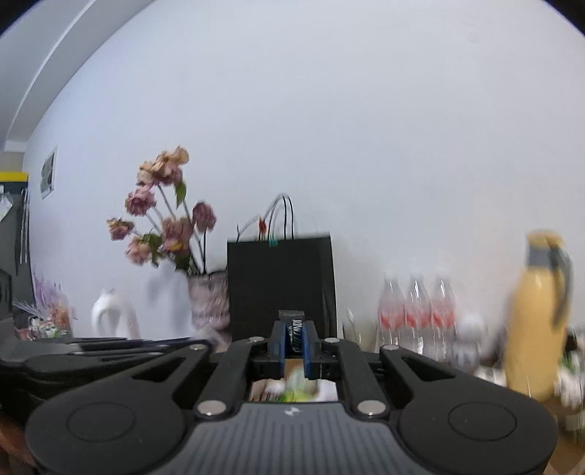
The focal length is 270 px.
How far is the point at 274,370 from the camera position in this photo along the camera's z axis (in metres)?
0.091

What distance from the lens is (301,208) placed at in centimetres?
69.7

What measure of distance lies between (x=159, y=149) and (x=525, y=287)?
115.7 centimetres

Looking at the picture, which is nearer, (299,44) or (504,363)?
(504,363)

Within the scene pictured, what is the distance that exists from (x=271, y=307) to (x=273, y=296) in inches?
1.09

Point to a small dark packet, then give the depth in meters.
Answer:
(293, 329), 0.130 meters

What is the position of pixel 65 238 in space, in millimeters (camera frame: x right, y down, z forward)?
(-1389, -148, 1217)

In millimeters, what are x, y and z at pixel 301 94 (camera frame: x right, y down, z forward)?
(22, -475, 658)

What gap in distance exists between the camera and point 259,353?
0.099 m

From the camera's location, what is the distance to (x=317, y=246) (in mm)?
575

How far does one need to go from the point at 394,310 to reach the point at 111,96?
157.4 centimetres

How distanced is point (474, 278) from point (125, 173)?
128.1cm

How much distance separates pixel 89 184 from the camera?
1.064 metres

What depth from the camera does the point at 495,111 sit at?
474 mm

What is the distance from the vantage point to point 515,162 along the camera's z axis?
1.565ft

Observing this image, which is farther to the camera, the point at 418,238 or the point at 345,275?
the point at 345,275

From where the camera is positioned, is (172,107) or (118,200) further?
(118,200)

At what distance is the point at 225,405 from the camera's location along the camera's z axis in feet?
0.186
